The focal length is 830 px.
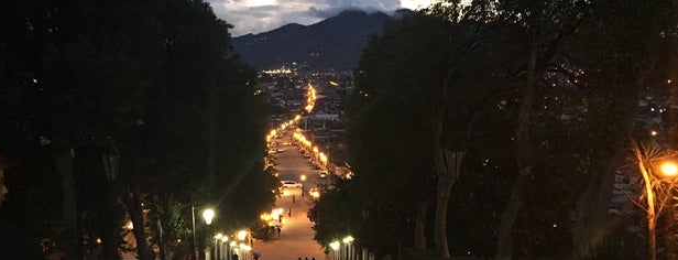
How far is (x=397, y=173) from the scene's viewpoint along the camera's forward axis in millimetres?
25622

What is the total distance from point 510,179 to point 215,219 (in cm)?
1548

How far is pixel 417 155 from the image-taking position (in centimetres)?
2444

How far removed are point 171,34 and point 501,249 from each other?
38.6 feet

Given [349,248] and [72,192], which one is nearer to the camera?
[72,192]

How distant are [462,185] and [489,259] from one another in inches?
410

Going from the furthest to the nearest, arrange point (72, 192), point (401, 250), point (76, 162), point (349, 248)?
point (349, 248), point (401, 250), point (76, 162), point (72, 192)

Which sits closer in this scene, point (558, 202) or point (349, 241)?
point (558, 202)

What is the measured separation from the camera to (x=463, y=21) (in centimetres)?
1839

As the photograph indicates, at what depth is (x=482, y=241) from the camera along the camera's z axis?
26.9 m

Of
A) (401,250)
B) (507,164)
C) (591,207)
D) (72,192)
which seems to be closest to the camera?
(591,207)

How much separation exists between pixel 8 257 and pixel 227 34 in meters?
24.6

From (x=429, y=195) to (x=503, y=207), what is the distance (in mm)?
2620

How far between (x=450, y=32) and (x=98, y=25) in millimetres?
7653

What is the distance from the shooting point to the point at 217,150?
31460 millimetres

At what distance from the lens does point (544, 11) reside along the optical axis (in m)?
14.0

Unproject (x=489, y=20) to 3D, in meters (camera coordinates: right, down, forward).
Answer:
(3.15, -2.30, 17.55)

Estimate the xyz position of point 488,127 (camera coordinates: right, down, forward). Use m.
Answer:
(4.21, -0.08, 23.64)

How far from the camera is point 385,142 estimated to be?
81.0 feet

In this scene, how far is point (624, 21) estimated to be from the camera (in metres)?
12.4

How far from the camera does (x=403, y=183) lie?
26.3 m

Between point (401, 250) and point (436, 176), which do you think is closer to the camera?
point (436, 176)

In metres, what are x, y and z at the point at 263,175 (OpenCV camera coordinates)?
(-4.00, 2.42, 44.12)
